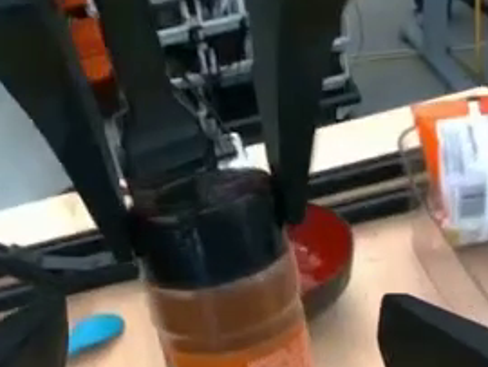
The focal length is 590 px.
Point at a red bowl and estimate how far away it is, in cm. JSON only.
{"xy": [320, 234], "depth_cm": 48.2}
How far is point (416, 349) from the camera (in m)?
0.092
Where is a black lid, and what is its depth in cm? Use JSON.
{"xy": [208, 239], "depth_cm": 14.6}
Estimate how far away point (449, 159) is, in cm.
44.5
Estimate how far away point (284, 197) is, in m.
0.153
